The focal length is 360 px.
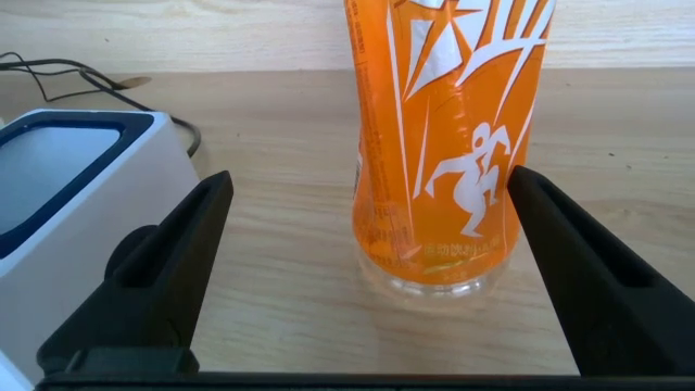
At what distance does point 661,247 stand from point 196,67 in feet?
1.740

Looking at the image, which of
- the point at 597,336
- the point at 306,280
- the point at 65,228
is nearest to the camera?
the point at 597,336

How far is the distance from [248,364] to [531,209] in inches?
4.78

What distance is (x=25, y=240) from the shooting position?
119 millimetres

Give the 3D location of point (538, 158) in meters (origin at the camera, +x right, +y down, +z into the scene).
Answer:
(0.131, -0.028, 0.245)

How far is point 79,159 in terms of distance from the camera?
168 mm

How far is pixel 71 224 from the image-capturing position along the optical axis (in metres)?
0.128

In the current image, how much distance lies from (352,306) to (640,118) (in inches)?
10.75

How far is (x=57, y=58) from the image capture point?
1.753 feet

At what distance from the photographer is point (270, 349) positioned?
0.489 ft

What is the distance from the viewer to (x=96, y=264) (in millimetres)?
138

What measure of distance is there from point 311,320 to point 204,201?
0.265 ft

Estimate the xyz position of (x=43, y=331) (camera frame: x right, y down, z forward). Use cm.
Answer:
(-10.5, 4.6, 12.2)

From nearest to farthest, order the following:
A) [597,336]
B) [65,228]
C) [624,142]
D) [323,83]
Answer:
[597,336], [65,228], [624,142], [323,83]

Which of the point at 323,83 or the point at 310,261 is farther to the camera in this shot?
the point at 323,83

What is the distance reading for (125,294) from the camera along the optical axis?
73 mm

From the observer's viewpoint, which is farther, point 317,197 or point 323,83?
point 323,83

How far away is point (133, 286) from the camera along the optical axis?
0.252 feet

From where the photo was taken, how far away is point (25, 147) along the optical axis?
17.7cm

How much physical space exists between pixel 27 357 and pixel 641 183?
0.305 metres

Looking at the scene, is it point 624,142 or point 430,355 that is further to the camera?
point 624,142

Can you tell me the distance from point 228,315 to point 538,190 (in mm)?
138

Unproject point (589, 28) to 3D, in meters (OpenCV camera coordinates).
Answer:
(0.239, -0.169, 0.352)
